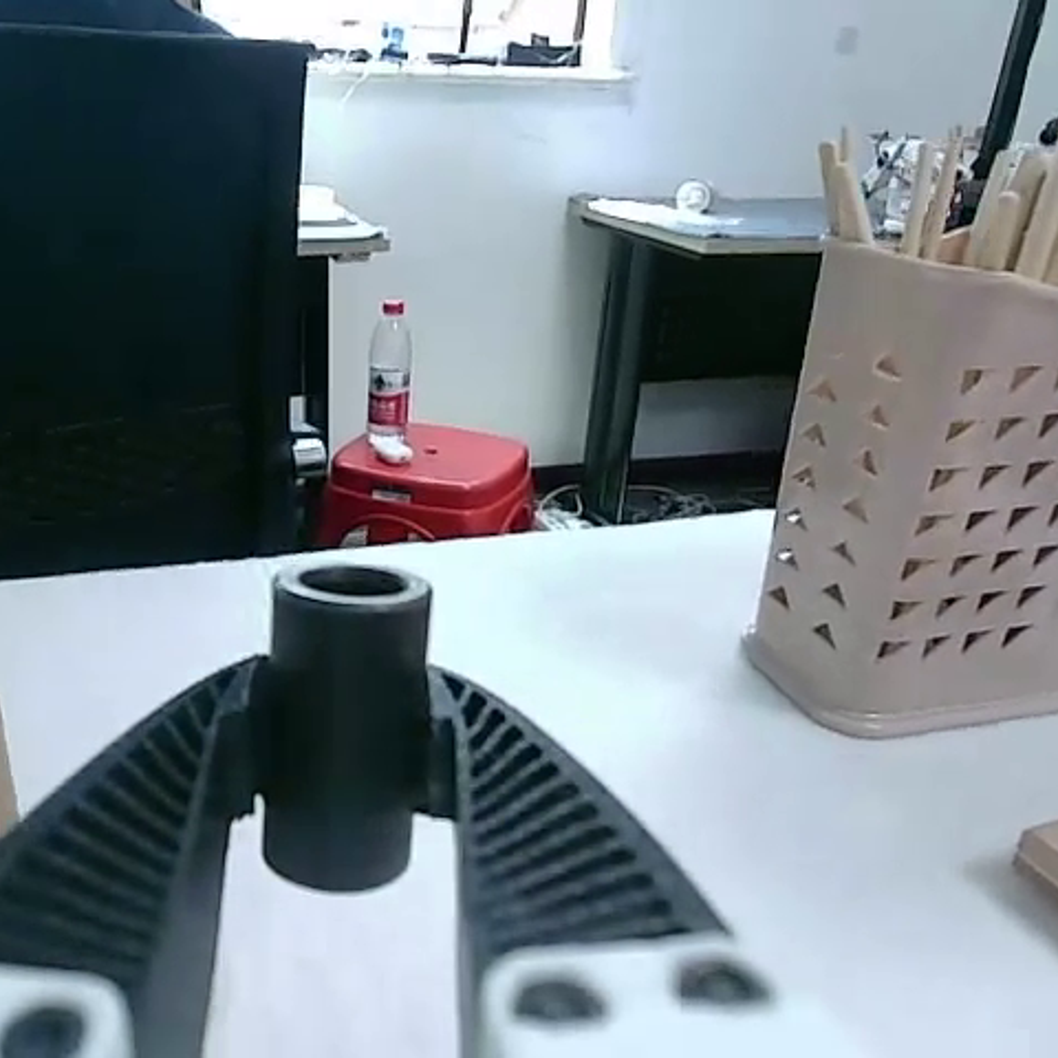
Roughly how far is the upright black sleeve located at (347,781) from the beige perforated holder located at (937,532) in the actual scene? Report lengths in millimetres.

It comes to 250 millimetres.

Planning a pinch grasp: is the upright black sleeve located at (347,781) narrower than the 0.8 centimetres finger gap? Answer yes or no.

No

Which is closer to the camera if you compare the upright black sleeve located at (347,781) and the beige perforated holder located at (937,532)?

Going with the upright black sleeve.

